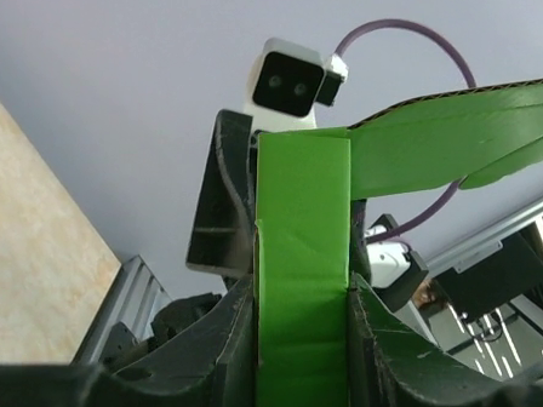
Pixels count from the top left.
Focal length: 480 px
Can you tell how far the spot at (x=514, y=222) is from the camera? 89.3 centimetres
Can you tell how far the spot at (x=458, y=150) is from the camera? 14.7 centimetres
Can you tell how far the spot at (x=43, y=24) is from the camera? 72.0 centimetres
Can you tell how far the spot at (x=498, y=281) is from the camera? 101.2 centimetres
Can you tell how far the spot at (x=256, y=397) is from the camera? 11.1 centimetres
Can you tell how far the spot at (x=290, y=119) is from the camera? 33.1 centimetres
